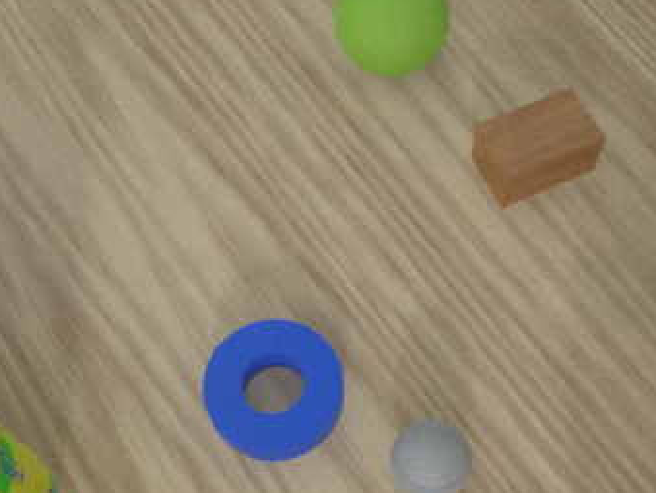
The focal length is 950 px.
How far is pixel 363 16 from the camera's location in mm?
541

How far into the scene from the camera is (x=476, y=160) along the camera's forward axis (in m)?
0.55

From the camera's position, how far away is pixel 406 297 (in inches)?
20.38

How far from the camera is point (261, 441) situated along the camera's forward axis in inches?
18.28

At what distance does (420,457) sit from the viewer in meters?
0.44

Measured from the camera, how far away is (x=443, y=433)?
1.451ft

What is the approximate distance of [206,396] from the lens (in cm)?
47.7
